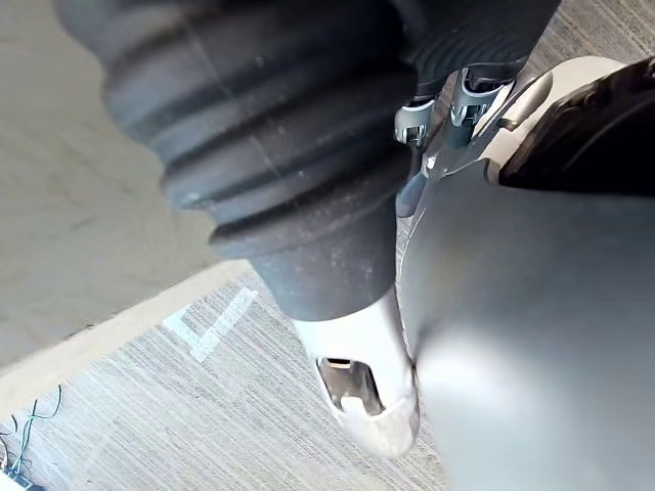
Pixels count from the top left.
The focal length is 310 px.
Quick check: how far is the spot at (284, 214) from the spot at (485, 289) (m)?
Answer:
Around 0.054 m
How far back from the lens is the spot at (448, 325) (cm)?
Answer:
Around 9.2 cm
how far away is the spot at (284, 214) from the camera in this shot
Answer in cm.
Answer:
Around 5.4 cm
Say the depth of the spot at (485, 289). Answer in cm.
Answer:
Around 7.6 cm
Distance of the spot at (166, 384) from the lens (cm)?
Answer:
Around 81.3 cm
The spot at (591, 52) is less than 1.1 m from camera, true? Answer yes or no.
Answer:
Yes
